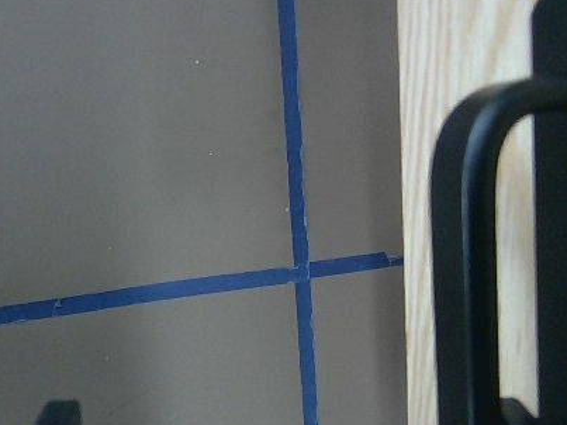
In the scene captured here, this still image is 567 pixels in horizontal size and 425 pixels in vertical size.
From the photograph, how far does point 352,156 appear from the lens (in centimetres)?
39.0

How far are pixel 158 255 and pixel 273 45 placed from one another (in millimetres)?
131

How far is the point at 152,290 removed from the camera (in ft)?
1.19

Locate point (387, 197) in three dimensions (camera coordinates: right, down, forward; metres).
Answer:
(0.062, -0.008, 0.400)

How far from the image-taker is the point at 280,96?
0.37m

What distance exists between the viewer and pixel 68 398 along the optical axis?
356 mm

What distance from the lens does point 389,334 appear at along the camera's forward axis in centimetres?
41.2

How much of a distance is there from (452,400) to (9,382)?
28.3 centimetres

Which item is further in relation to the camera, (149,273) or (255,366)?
(255,366)

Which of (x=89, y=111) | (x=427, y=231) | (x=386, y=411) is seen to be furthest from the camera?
(x=386, y=411)

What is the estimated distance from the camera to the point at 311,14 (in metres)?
0.37

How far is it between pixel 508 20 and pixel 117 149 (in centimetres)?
22.4

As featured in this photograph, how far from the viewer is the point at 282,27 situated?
1.207 feet

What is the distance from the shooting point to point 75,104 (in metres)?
0.34

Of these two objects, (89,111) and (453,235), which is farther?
(89,111)

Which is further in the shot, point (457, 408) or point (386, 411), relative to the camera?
point (386, 411)

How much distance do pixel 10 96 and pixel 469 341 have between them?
0.908 ft

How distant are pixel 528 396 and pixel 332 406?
0.804ft

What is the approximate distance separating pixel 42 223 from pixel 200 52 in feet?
0.41

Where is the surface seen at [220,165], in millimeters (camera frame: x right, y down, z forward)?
(-35, -26, 366)

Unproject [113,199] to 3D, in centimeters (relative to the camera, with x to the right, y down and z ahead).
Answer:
(-9.2, -0.7, 35.0)

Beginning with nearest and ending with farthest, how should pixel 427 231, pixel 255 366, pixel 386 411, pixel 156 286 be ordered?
pixel 427 231 < pixel 156 286 < pixel 255 366 < pixel 386 411

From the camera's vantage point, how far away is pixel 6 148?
1.084ft
